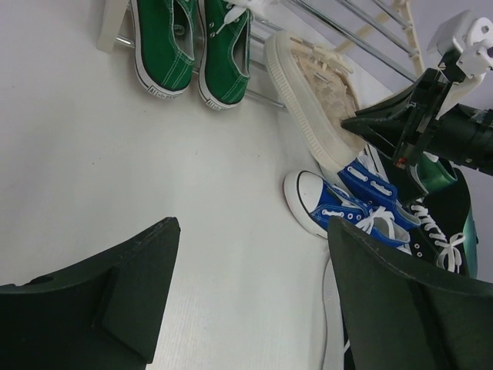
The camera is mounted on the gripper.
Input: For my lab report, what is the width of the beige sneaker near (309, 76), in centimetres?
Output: 10 centimetres
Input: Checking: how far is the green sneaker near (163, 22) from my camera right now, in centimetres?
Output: 35 centimetres
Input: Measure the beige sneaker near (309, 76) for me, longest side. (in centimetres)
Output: 21 centimetres
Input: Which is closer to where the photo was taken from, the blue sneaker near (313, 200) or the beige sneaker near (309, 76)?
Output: The beige sneaker
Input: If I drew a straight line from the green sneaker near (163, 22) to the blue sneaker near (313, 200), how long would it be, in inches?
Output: 13 inches
